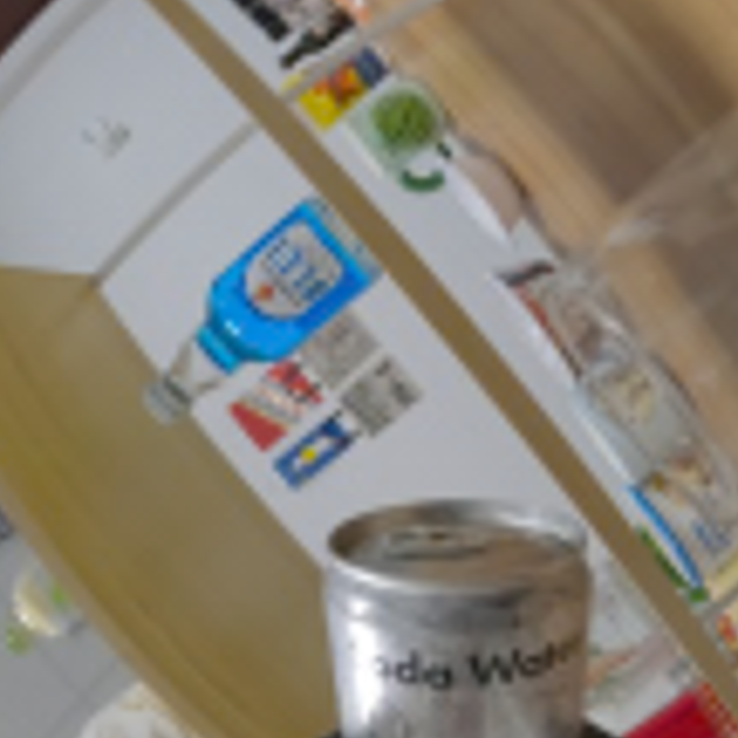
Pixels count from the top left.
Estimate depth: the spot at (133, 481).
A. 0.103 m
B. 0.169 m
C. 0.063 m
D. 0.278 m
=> D.
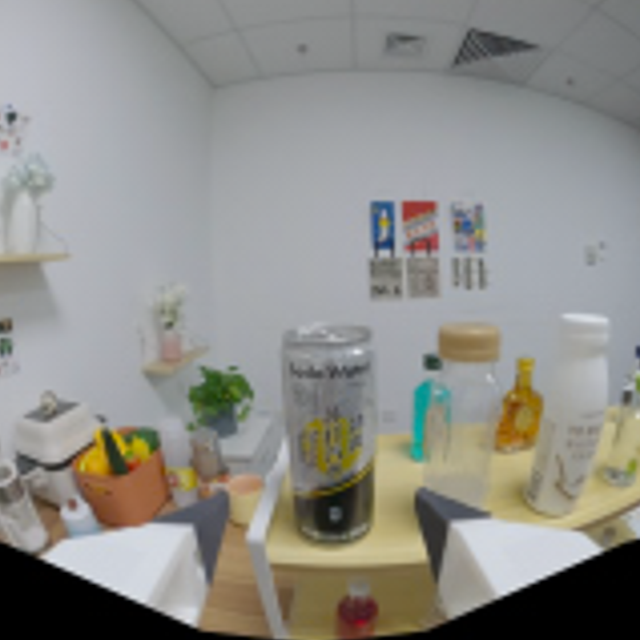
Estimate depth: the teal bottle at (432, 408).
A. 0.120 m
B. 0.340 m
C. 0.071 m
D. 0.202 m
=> D.
